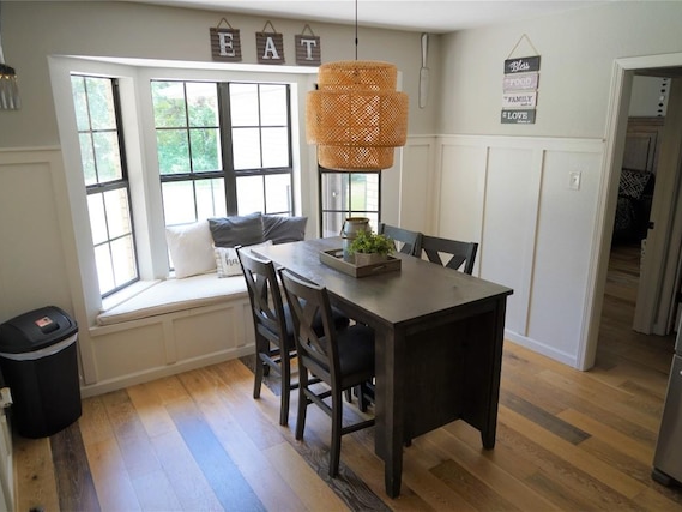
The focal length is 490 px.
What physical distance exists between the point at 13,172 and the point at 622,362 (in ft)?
13.5

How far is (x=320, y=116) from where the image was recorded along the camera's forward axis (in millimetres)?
2375

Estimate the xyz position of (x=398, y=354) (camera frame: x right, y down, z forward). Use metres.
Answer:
(0.25, 0.42, 2.11)

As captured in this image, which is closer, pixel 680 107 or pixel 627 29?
pixel 627 29

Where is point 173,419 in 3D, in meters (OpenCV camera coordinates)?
(-1.00, 0.97, 2.94)

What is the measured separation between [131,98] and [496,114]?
2.68m

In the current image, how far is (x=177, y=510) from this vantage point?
2.24 metres

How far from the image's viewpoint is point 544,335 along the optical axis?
3.67m

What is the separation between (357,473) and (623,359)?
2.32 meters

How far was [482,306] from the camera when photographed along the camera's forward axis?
91.4 inches

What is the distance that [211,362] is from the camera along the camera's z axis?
357 cm

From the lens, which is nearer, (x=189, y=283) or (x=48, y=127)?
(x=48, y=127)

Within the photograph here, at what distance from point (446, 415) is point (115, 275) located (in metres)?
2.48

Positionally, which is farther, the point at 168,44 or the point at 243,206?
the point at 243,206

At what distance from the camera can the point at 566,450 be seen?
103 inches

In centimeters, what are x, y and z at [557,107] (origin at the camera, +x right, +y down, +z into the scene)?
(146, -100, 333)

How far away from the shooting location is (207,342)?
11.6ft

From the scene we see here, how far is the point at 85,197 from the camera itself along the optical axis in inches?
121

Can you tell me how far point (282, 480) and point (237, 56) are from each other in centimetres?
262

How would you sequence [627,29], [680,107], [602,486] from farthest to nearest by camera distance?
[680,107] → [627,29] → [602,486]

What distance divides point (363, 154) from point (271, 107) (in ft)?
6.36

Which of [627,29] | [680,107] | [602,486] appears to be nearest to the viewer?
[602,486]

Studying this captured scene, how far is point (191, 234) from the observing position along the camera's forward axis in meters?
3.79
